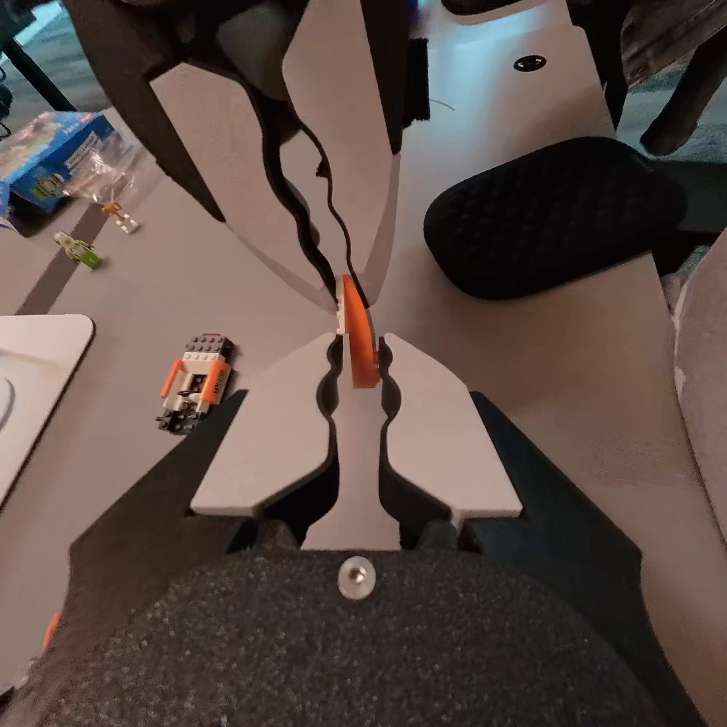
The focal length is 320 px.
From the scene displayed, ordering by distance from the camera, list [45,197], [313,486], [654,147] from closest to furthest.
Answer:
[313,486] < [45,197] < [654,147]

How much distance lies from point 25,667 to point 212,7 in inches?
13.48

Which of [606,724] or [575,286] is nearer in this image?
[606,724]

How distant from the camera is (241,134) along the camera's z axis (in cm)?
9.9

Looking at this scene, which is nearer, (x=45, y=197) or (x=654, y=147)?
(x=45, y=197)

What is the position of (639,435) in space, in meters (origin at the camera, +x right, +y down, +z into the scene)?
(0.163, 0.043, 0.189)

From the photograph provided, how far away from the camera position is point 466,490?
67 mm

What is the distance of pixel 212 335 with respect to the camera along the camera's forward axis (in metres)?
0.267

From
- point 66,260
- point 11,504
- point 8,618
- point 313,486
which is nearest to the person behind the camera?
point 313,486

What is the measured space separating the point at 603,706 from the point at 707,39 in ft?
3.150

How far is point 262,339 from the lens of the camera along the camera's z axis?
272mm

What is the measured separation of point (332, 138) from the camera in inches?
3.95

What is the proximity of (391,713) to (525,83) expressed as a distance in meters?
0.508

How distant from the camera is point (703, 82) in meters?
0.584

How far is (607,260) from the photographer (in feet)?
0.764

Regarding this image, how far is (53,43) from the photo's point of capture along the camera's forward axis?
325.8cm

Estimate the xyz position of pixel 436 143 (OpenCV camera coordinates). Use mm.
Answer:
(79, -239, 340)

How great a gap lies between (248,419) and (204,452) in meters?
0.013

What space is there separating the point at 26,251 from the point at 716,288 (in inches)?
26.16

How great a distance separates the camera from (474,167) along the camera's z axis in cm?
31.2

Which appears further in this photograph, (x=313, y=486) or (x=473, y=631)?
(x=313, y=486)

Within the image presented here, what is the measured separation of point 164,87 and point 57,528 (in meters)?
0.295

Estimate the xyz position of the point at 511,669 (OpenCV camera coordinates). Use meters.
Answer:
(0.019, 0.039, 0.041)
